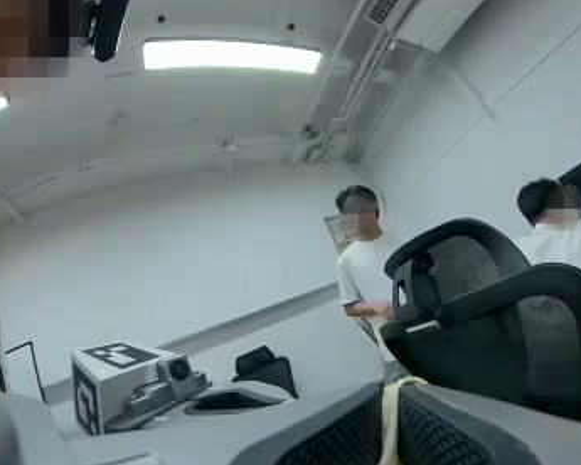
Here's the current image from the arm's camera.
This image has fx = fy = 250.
* **pixel (231, 113) distance from viewpoint:** 2.75 metres
* **pixel (265, 218) depth:** 2.99 metres
* **pixel (543, 122) distance from viewpoint:** 1.27 metres
* **lens-to-pixel (314, 256) distance:** 2.90 metres
* **depth reading for pixel (458, 48):** 1.83 metres
* **pixel (159, 179) depth estimate:** 2.96 metres
* **pixel (430, 137) distance from viewpoint:** 2.40 metres
* **distance between pixel (458, 48) and pixel (430, 137):** 0.98 metres
